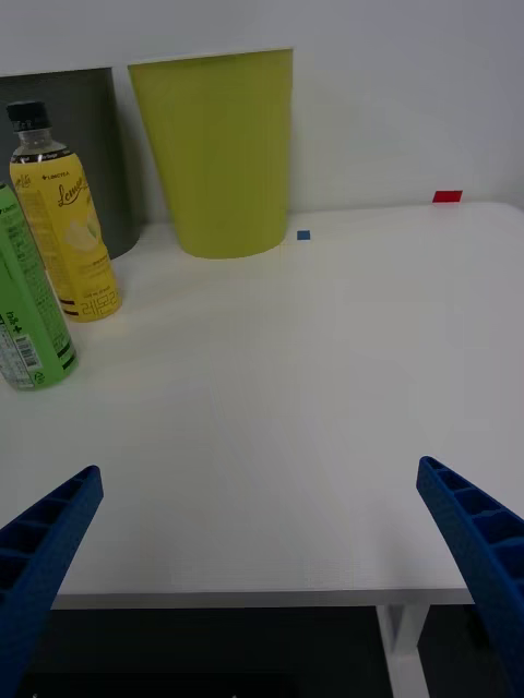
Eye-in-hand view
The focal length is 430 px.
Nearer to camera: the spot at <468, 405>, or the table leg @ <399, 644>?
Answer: the spot at <468, 405>
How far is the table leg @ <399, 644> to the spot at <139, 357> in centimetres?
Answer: 92.1 cm
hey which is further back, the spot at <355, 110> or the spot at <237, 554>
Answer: the spot at <355, 110>
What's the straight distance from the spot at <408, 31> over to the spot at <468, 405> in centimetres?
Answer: 53.4 cm
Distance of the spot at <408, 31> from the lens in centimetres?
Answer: 56.9 cm
